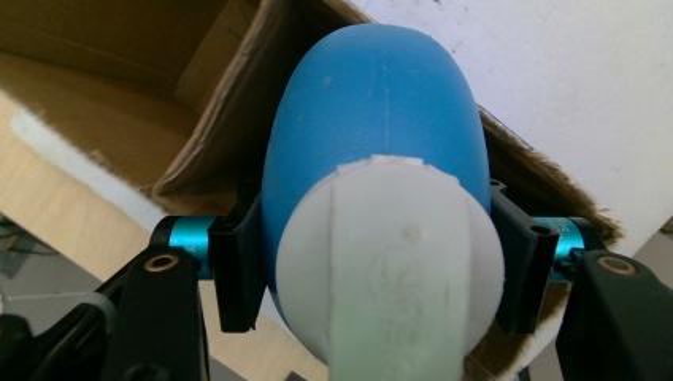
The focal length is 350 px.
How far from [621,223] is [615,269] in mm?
278

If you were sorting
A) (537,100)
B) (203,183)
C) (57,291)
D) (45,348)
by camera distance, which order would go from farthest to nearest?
(57,291) > (537,100) > (203,183) > (45,348)

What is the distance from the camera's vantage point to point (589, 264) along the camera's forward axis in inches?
2.76

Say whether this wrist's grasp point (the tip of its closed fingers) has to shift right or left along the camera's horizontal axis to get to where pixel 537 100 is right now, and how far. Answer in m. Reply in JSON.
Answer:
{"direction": "right", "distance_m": 0.148}

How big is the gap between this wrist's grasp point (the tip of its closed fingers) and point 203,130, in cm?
6.6

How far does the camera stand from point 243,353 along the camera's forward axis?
0.329 m

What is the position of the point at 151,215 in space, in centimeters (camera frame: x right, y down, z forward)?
(-17.1, 2.3, 31.6)

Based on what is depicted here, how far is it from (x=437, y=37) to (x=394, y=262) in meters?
0.258

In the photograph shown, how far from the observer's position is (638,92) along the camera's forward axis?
0.861ft

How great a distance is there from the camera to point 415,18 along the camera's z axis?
10.45 inches

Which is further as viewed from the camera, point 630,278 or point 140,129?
point 140,129

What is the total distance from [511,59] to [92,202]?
385 millimetres

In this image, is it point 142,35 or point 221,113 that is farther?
point 142,35

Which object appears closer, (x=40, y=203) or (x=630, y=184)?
(x=630, y=184)

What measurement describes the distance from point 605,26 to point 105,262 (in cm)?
47.2

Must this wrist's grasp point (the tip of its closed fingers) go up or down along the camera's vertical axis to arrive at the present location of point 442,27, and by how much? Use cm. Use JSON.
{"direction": "up", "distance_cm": 13.3}

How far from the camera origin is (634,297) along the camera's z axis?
6.2 centimetres

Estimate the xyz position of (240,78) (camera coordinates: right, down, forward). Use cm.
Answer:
(-3.6, -4.2, 13.0)

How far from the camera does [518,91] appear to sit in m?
0.269

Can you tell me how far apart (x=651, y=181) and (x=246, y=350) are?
1.239ft

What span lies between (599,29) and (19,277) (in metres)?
1.495

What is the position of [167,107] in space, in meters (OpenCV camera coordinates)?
(-0.125, -0.062, 0.254)

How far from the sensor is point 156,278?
0.218 ft

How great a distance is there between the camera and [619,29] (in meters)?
0.256

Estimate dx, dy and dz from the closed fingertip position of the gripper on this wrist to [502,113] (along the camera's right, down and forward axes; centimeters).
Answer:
(12.2, -6.9, 16.0)

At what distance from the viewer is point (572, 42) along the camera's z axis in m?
0.260

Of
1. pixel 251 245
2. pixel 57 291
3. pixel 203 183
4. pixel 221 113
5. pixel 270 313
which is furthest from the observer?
pixel 57 291
